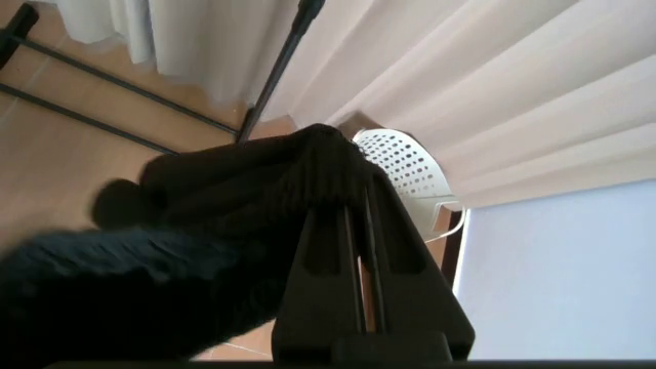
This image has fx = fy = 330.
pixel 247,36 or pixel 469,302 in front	Pixel 247,36
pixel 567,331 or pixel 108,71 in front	Pixel 567,331
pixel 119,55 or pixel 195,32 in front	Pixel 195,32
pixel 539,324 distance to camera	101.8 cm
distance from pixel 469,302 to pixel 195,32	133.2 cm
